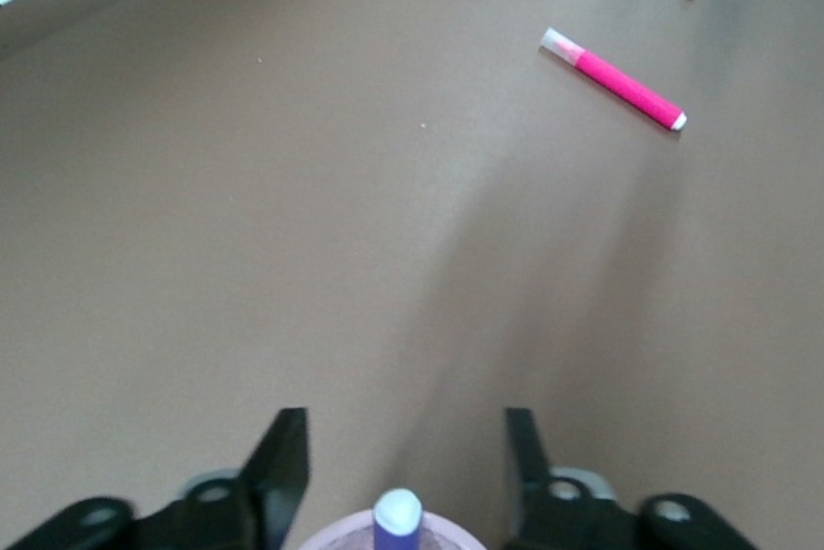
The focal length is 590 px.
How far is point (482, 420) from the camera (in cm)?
30.8
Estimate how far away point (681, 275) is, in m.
0.380
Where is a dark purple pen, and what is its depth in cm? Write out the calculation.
Location: (397, 531)
Edge pixels: (373, 530), (420, 530)
Apparent span = 420 - 373 = 47 px
True span ≈ 1.4 cm
Depth = focal length * true span / apparent span = 590 * 1.4 / 47 = 17.6 cm
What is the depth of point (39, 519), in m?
0.258
